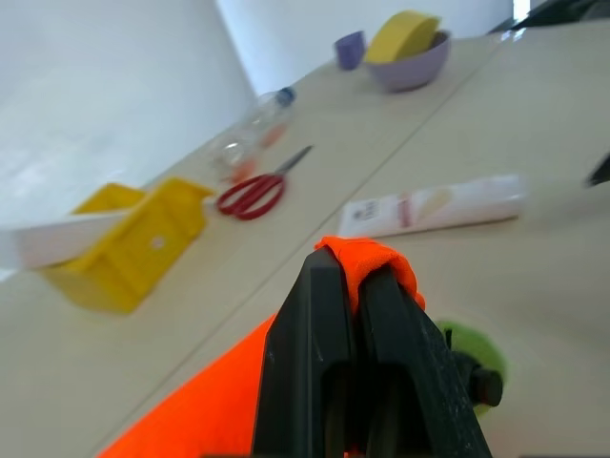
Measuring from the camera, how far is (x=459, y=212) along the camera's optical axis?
305mm

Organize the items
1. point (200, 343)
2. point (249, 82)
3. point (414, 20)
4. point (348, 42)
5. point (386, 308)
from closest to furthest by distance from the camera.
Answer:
point (386, 308) → point (200, 343) → point (414, 20) → point (348, 42) → point (249, 82)

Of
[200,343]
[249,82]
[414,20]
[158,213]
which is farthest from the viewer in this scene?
[249,82]

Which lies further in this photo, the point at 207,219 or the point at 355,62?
the point at 355,62

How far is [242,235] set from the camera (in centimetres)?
42.2

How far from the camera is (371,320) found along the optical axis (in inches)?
2.56

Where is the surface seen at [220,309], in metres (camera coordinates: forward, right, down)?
(0.336, -0.075, 0.069)

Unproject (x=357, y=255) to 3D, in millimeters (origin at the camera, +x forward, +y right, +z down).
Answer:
(76, 11, 5)

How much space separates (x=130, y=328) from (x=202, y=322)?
0.278ft

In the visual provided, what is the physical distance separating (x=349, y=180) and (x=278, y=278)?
15.3cm

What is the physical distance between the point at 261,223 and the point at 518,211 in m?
0.253

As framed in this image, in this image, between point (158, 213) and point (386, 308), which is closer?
point (386, 308)

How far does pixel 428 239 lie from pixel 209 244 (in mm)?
242

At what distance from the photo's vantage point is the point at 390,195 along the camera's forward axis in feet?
1.253

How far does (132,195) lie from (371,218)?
0.319m

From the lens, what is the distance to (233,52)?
912 millimetres

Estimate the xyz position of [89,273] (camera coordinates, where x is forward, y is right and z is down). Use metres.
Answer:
(0.339, -0.196, 0.038)

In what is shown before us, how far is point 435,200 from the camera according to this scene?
1.035 feet

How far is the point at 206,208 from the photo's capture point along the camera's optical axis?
499 millimetres

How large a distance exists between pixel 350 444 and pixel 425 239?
0.267 meters

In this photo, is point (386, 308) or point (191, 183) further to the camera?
point (191, 183)

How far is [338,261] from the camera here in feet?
0.255

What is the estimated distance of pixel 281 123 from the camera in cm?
63.2
